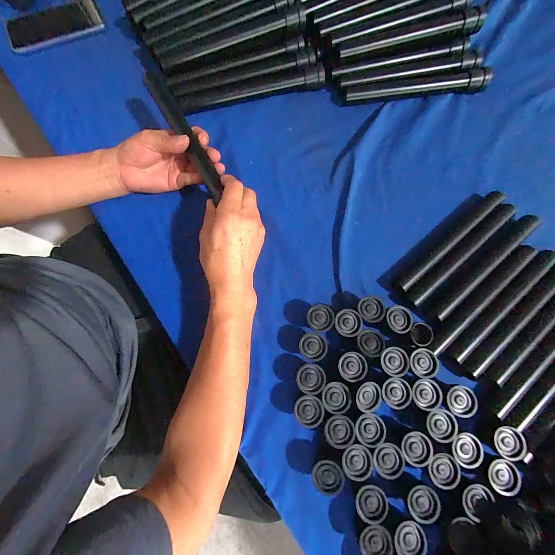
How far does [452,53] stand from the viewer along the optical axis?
16.77 inches

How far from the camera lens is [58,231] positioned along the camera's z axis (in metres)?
0.79

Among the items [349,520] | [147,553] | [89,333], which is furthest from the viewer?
[89,333]

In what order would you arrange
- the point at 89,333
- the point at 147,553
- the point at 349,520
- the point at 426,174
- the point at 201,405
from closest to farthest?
the point at 147,553
the point at 201,405
the point at 349,520
the point at 89,333
the point at 426,174

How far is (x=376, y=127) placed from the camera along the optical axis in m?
0.41

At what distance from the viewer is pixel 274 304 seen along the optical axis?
350 millimetres

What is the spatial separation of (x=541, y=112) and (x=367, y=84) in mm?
302

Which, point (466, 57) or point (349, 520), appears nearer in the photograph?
point (349, 520)

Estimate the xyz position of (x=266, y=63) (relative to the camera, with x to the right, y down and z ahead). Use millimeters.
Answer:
(-18, -360, 411)

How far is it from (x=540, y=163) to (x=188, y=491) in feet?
2.20

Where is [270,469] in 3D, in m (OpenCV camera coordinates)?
(-0.008, 0.238, 0.304)

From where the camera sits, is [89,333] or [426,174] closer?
[89,333]

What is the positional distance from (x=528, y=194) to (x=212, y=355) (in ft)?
1.77

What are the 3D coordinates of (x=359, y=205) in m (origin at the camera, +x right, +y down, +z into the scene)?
(0.130, -0.113, 0.385)

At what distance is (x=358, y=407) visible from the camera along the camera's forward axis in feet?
0.96

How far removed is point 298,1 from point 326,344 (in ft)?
1.79

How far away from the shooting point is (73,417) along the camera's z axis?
237mm

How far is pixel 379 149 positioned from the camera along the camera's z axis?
0.40 m

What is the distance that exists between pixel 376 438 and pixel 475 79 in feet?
1.93

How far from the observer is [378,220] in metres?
0.39

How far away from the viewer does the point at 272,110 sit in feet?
1.35

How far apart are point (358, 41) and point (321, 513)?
27.42 inches
